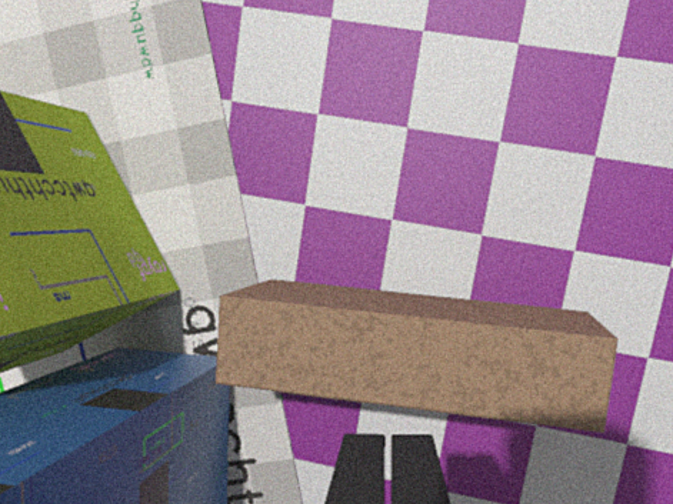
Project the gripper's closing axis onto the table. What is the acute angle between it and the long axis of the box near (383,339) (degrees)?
5 degrees
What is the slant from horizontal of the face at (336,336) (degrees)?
0 degrees
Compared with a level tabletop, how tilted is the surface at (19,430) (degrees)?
90 degrees
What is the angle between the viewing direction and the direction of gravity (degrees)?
12 degrees
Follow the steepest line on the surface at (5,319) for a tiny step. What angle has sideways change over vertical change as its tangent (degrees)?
0 degrees
